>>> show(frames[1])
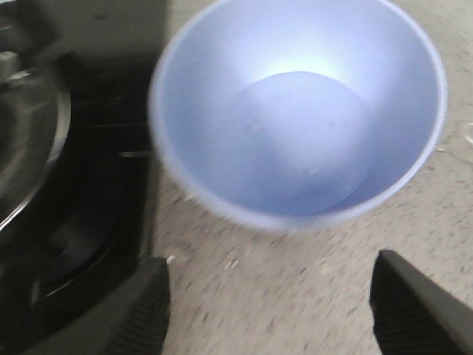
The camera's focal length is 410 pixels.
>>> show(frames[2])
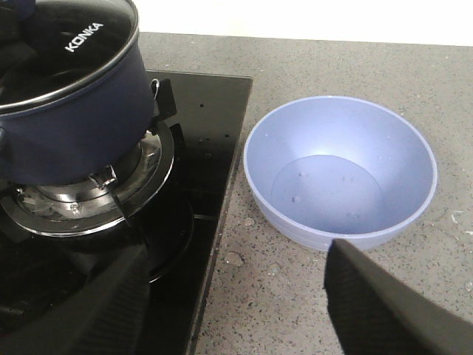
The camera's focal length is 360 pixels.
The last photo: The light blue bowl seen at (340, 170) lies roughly 267mm from the fingertips.
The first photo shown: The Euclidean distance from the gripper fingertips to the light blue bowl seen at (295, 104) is 187mm.
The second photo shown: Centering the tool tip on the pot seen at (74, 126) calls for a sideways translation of 115mm to the left.
